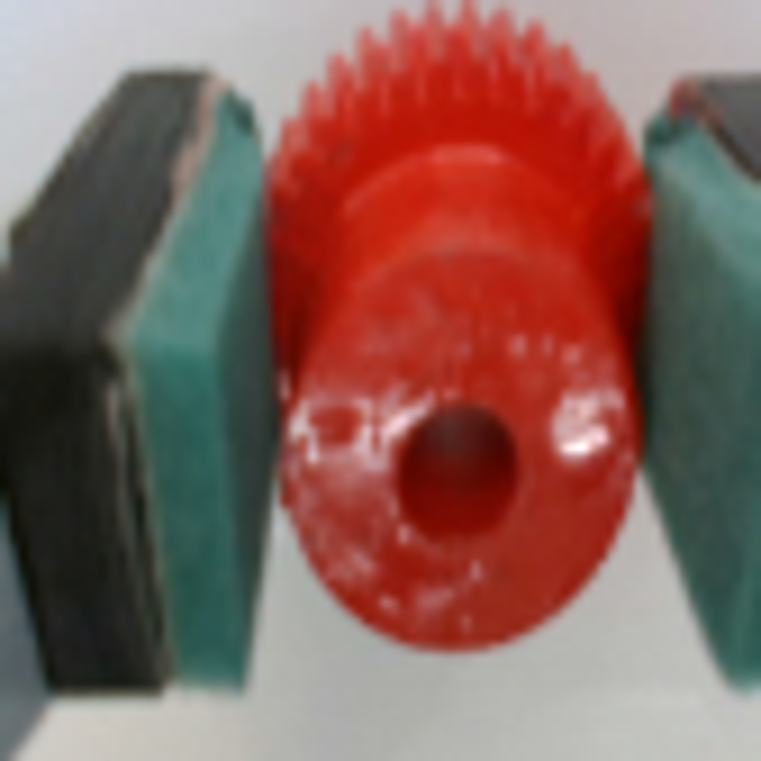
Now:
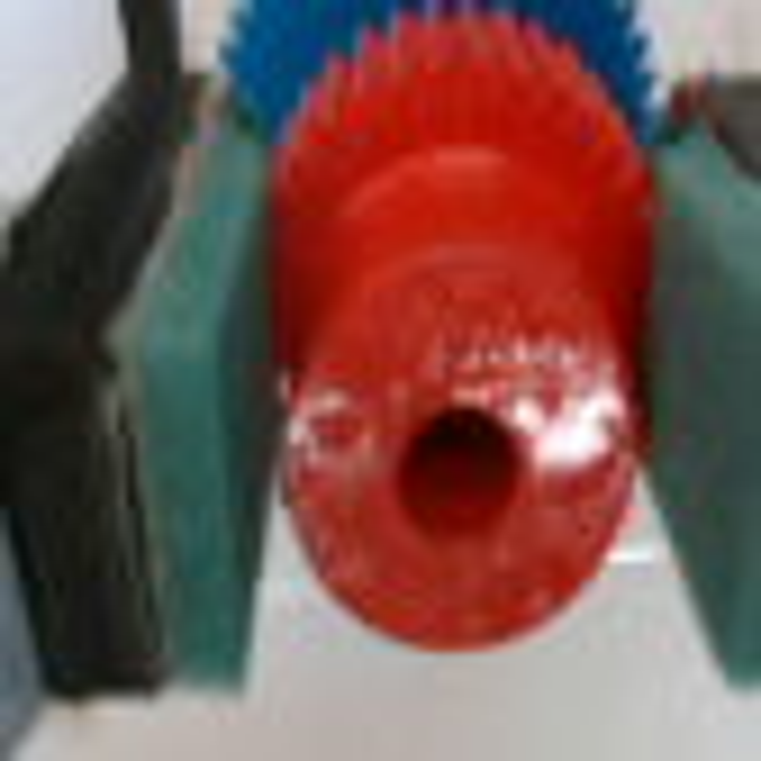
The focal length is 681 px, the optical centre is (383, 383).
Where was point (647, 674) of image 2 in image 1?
out of view
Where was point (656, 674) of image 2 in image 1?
out of view
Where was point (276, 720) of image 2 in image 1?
out of view
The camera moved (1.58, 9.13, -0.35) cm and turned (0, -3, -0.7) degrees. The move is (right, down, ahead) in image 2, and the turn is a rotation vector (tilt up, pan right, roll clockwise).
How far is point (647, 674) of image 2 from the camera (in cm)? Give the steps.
Same point in image 1: out of view, so can't triangulate
Estimated depth ≈ 33.6 cm
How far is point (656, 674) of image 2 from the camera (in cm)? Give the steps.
Same point in image 1: out of view, so can't triangulate
Estimated depth ≈ 33.6 cm
